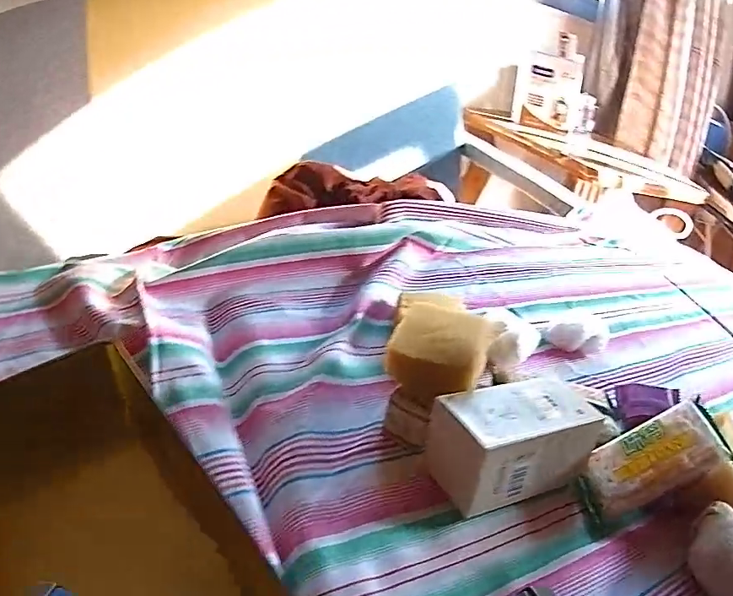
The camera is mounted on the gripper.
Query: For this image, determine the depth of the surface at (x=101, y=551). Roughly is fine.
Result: roughly 225 mm
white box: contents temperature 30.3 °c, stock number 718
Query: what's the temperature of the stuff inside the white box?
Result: 30.3 °c
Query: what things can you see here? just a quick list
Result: striped cloth, white box, yellow sponge-like block, wrapped packets, open box, wooden table, curtain
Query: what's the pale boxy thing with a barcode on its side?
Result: it's a small white cardboard box.
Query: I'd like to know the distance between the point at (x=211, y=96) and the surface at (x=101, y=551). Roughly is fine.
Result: roughly 868 mm
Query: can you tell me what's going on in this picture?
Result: a sunlit bed or similar surface is covered with a striped cloth, with a white box, a yellowish block and some packets lying on it, and a wooden table and curtain behind.
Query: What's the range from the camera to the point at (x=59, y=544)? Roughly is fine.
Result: roughly 223 mm
